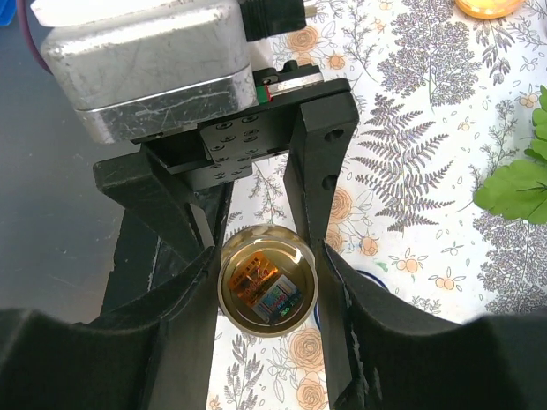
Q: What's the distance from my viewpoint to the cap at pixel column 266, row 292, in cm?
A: 13.5
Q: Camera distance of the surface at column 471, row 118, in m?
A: 0.359
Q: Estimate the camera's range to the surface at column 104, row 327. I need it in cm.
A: 6.3
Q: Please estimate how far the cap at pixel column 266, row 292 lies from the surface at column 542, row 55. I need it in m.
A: 0.409
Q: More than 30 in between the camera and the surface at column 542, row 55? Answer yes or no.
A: no
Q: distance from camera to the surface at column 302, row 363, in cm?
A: 33.3
